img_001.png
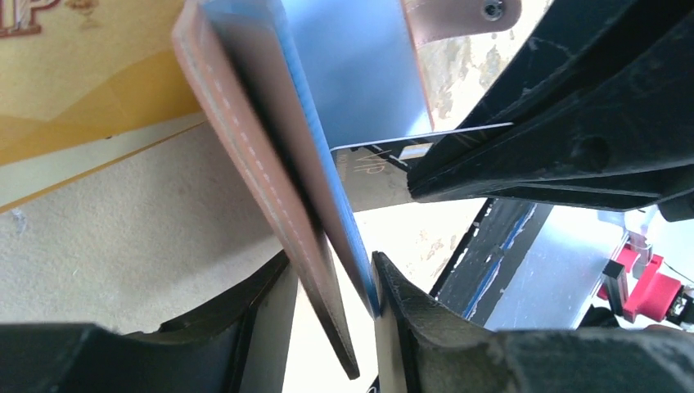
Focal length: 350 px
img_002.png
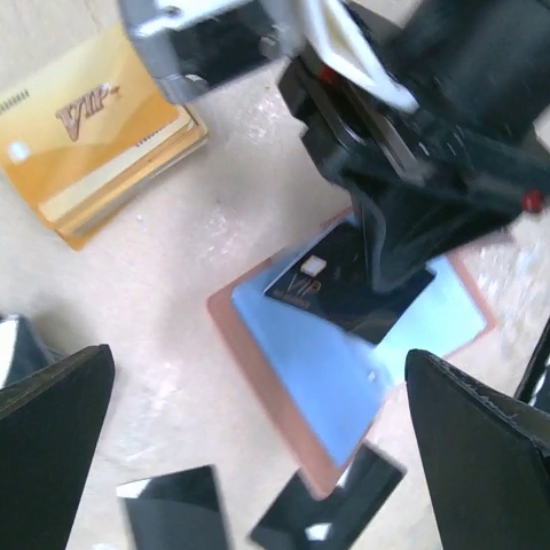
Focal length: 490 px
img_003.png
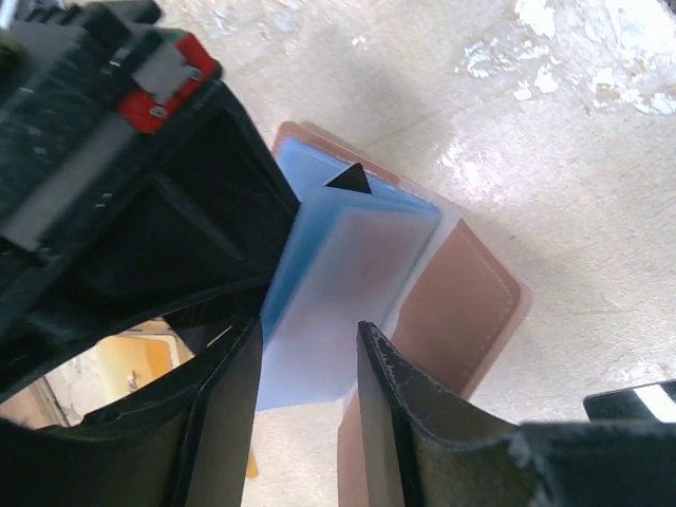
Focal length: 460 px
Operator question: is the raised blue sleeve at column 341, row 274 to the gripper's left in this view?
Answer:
no
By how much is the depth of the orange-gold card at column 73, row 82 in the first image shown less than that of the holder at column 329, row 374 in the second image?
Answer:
0.171 m
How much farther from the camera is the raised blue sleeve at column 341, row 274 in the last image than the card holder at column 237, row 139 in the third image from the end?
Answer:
0.101 m
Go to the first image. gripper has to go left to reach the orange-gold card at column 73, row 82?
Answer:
yes
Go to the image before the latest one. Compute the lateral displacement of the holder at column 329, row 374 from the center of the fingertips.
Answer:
right by 0.031 m
